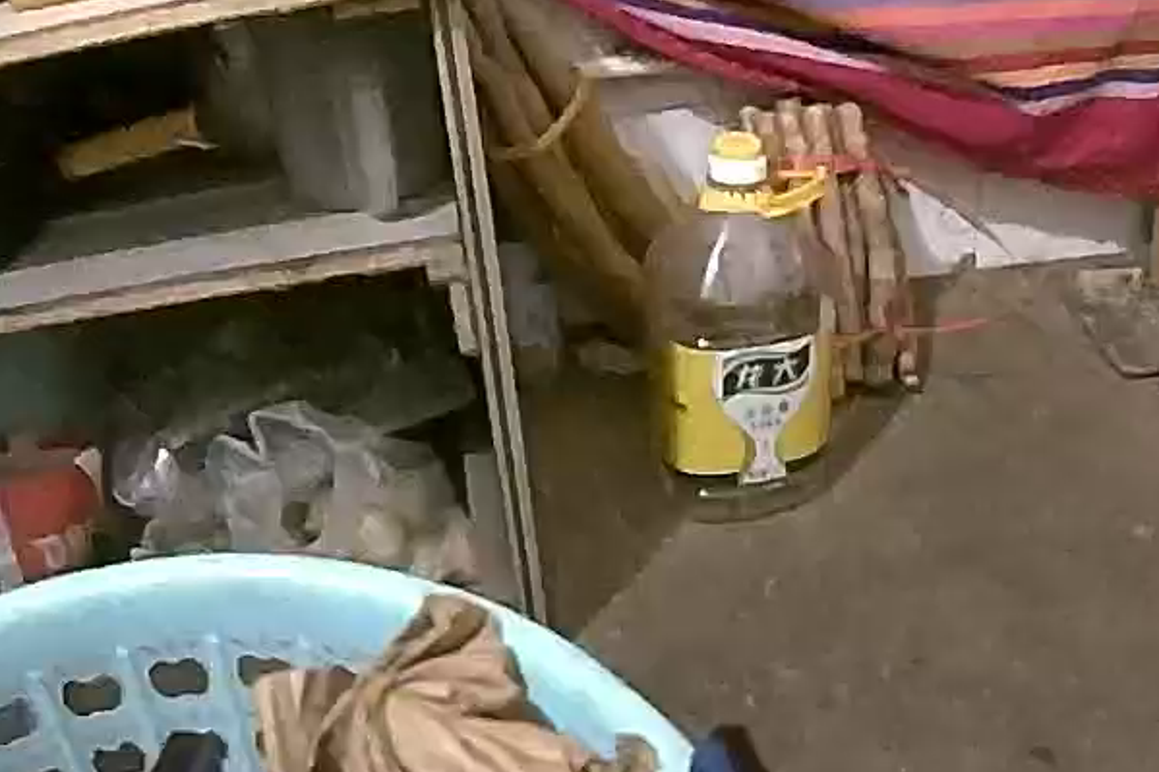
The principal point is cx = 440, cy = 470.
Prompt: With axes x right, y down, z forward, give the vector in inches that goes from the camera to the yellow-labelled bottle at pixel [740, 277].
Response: (9.5, -5.4, 38.1)

